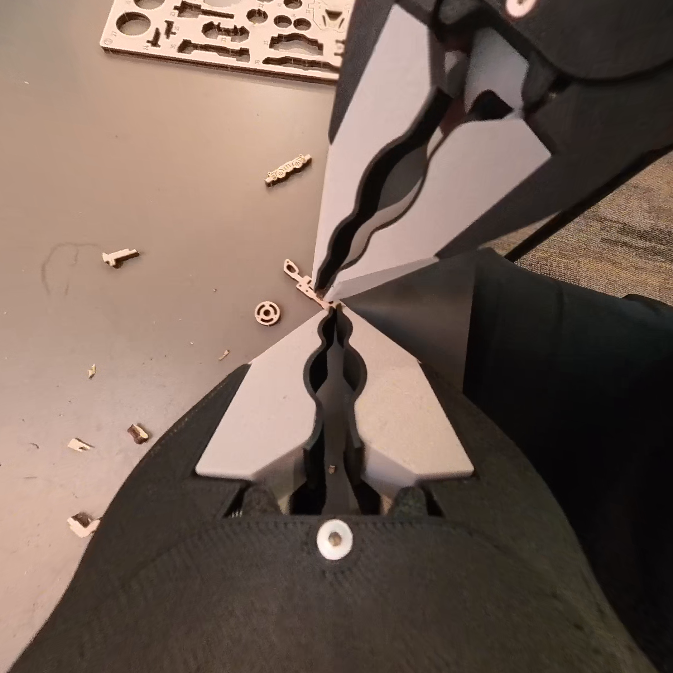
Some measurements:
Let me know the depth of the engraved wooden strip @ column 289, row 170. Give it in centimetres. No need to be exact. Leave out the unit.

17

Need depth of the laser-cut plywood sheet @ column 224, row 40 from the camera. Give it in centimetres. No need to be exact. Leave out the unit.

19

Estimate the camera's range to the grey worktop @ column 160, row 152. Give it in centimetres. No need to be exact. Leave out the unit.

17

the depth at the round wooden disc @ column 268, row 314, in centimetres? No need to be exact. Leave out the unit.

15

Depth comparison between point column 129, row 205 and point column 72, row 504: which is farther?

point column 129, row 205

what depth is point column 360, row 332 at
Give it in centimetres. No need to be exact. Leave out the unit.

11

distance from the round wooden disc @ column 268, row 314 to the grey worktop @ column 160, row 152, in centimetres? No need to be exact. Leave out the unit.

12

If I'm looking through this camera, how far away is point column 254, row 9, in centimetres? No need to be exact. Leave out the unit.

20

